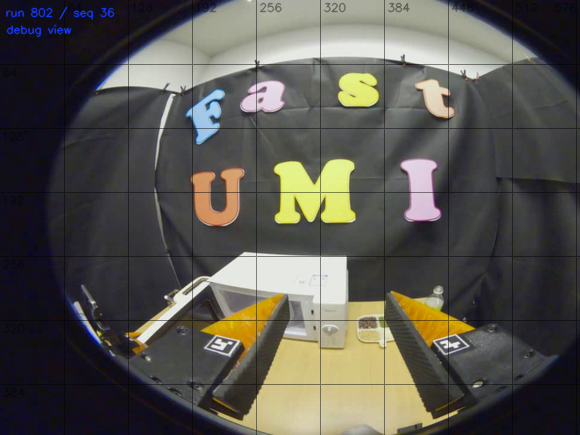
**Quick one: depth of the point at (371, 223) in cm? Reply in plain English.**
In camera coordinates, the point at (371, 223) has a depth of 77 cm.

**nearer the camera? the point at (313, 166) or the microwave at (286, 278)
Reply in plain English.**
Comparing how far the point at (313, 166) and the microwave at (286, 278) are from the camera, the nearer is the microwave at (286, 278).

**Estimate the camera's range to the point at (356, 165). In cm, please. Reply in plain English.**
The picture puts the point at (356, 165) at a depth of 77 cm.

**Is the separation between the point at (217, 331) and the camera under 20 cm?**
yes

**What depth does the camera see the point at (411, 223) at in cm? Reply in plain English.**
The picture puts the point at (411, 223) at a depth of 71 cm.

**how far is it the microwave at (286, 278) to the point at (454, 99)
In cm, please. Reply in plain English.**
The vector from the microwave at (286, 278) to the point at (454, 99) has a length of 120 cm.

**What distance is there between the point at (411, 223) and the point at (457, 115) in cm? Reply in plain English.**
The distance of the point at (411, 223) from the point at (457, 115) is about 69 cm.

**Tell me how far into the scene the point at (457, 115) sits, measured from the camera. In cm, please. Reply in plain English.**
The estimated depth of the point at (457, 115) from the camera is 54 cm.

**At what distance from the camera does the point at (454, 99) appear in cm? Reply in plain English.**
From the look of it, the point at (454, 99) is 52 cm from the camera.

